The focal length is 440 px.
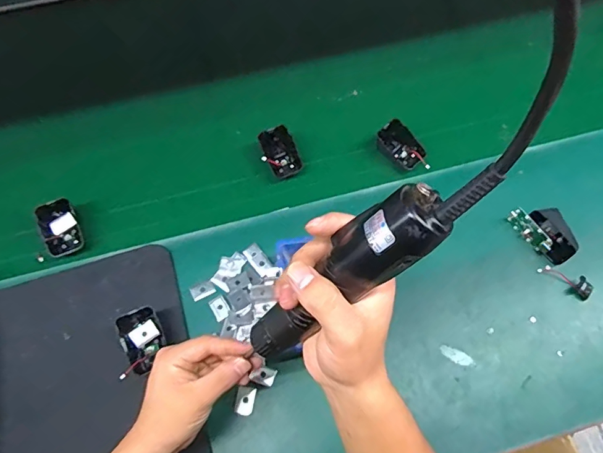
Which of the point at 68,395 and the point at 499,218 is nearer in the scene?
the point at 68,395

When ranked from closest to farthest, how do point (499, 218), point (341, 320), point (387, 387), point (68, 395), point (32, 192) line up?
point (341, 320)
point (387, 387)
point (68, 395)
point (499, 218)
point (32, 192)

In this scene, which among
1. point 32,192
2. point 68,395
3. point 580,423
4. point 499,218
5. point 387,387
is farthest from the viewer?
point 32,192

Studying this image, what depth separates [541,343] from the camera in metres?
0.503

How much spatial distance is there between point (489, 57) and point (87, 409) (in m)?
0.747

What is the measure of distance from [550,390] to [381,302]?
1.047 feet

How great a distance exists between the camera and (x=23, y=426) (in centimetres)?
49.7

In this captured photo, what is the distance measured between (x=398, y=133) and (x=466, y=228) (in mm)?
160

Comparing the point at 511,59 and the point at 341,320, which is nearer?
the point at 341,320

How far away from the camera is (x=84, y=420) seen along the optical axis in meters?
0.492

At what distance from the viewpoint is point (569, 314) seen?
1.687ft

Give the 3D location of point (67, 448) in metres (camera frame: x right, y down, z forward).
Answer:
(-0.245, 0.233, 0.476)

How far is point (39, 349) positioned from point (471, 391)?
502mm

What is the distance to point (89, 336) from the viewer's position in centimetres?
53.4

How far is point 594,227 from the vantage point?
55.9 centimetres

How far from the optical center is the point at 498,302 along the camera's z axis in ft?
1.733

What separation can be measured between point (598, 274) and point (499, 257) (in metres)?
0.125

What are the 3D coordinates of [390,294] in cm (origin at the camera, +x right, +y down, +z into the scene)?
(6.2, 4.7, 30.0)

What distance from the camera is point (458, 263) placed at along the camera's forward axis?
21.69 inches

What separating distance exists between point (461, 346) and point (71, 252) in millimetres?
500

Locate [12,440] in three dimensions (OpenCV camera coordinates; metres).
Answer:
(-0.309, 0.230, 0.489)

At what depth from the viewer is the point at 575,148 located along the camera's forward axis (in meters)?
0.603
